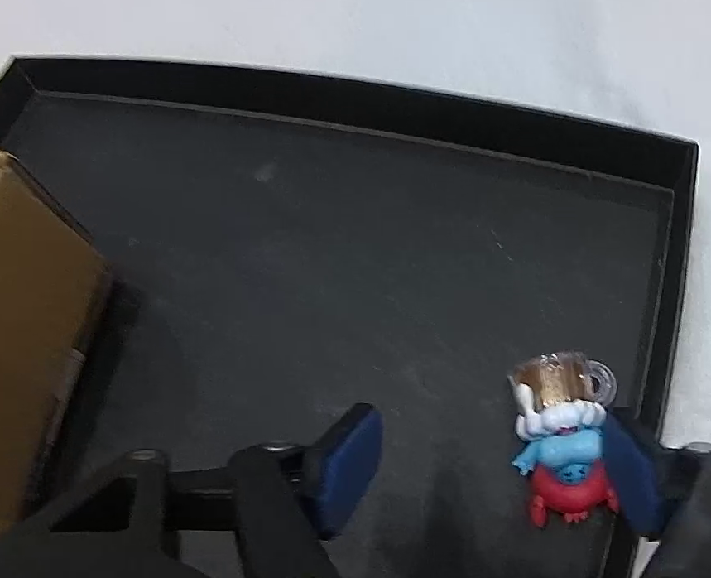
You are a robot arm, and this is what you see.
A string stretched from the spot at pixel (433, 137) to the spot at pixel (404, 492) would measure 14.7 cm.
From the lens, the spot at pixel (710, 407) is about 19.0 cm away.
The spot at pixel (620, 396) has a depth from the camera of 20.2 cm.
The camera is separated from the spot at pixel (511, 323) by 22.4 cm.
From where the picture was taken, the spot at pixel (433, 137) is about 25.9 cm away.
